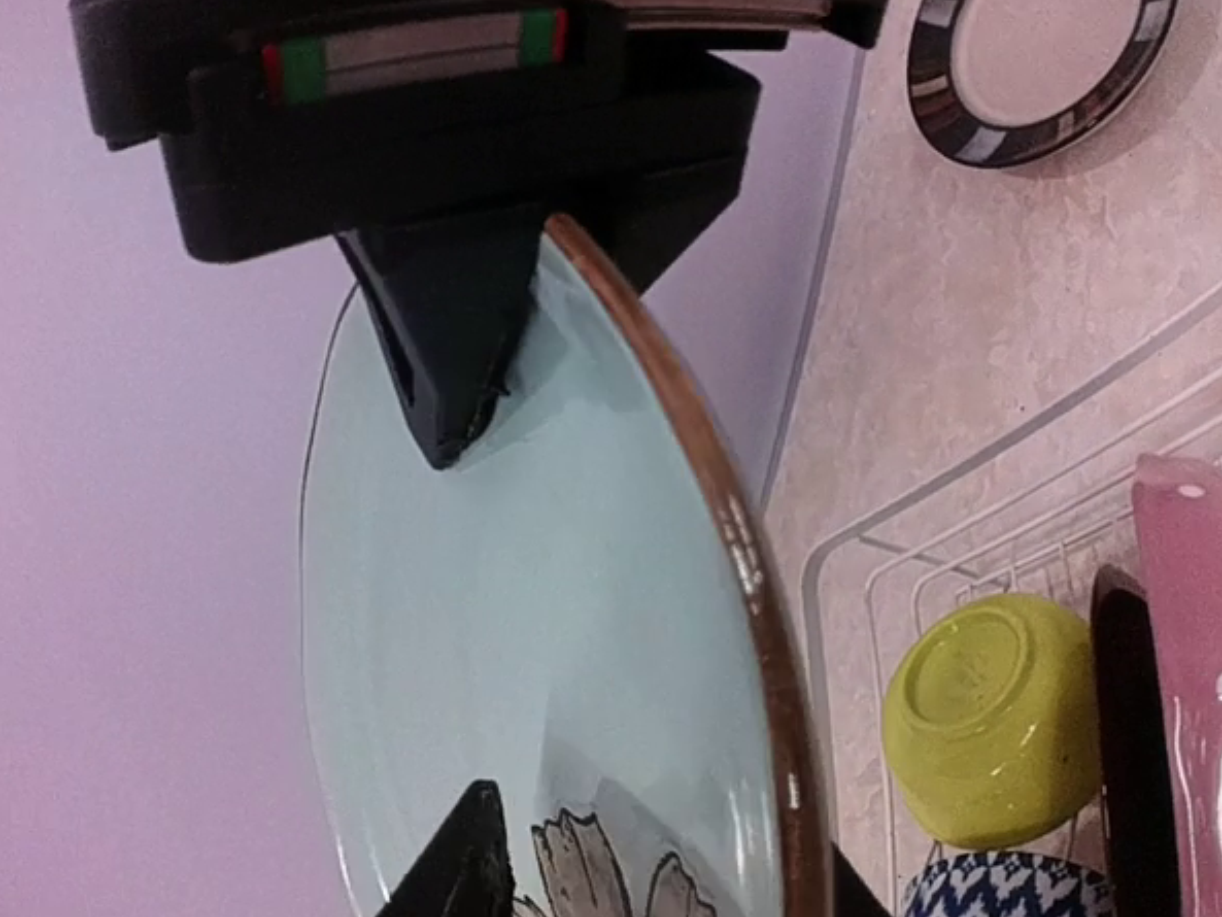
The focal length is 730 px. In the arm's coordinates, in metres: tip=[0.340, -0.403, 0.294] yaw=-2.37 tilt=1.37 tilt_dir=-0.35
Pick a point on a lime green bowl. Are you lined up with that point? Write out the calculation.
Lime green bowl: pixel (992, 724)
Where the gripper would land if lowered vertically: (1108, 772)
Error right in the picture ≈ -0.068 m
Error up in the picture ≈ 0.034 m
Picture right, in the arm's axes = (cos(yaw), sin(yaw)) = (cos(-2.37), sin(-2.37)) = (-0.717, -0.697)
Picture up, in the arm's axes = (-sin(yaw), cos(yaw)) = (0.697, -0.717)
Move = error right * picture right + error up * picture up = -0.068 * (-0.717, -0.697) + 0.034 * (0.697, -0.717) = (0.072, 0.023) m
Target = tip + move = (0.340, -0.403) + (0.072, 0.023) = (0.412, -0.380) m
Length of the move = sqrt(0.072^2 + 0.023^2) = 0.076 m
Lined up (within 0.02 m)? 0.076 >= 0.02, so no
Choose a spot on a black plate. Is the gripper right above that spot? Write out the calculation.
Black plate: pixel (951, 126)
Where the gripper would land if lowered vertically: (1108, 772)
Error right in the picture ≈ -0.001 m
Error up in the picture ≈ 0.372 m
Picture right, in the arm's axes = (cos(yaw), sin(yaw)) = (cos(-2.37), sin(-2.37)) = (-0.717, -0.697)
Picture up, in the arm's axes = (-sin(yaw), cos(yaw)) = (0.697, -0.717)
Move = error right * picture right + error up * picture up = -0.001 * (-0.717, -0.697) + 0.372 * (0.697, -0.717) = (0.260, -0.266) m
Target = tip + move = (0.340, -0.403) + (0.260, -0.266) = (0.600, -0.669) m
Length of the move = sqrt(0.260^2 + (-0.266)^2) = 0.372 m
Lined up (within 0.02 m)? 0.372 >= 0.02, so no
